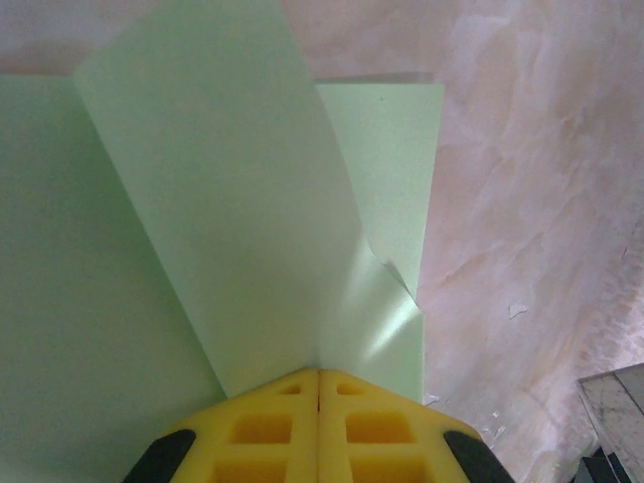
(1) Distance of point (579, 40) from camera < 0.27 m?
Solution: yes
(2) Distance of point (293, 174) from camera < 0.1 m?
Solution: yes
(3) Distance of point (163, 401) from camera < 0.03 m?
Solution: no
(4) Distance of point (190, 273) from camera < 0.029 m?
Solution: no
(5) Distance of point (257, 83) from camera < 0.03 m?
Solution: no
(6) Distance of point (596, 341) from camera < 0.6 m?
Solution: yes
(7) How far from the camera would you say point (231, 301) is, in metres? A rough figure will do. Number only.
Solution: 0.07
